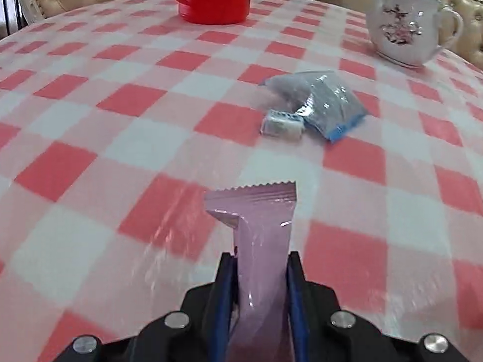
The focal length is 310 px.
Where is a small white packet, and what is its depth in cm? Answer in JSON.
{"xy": [283, 124], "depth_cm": 25.3}
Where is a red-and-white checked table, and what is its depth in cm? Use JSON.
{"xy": [65, 139], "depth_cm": 22.7}
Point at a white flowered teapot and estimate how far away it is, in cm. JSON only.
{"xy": [407, 28], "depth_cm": 41.3}
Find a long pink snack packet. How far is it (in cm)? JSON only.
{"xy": [263, 258], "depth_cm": 10.9}
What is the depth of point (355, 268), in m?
0.176
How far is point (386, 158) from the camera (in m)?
0.262
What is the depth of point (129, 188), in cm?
19.8
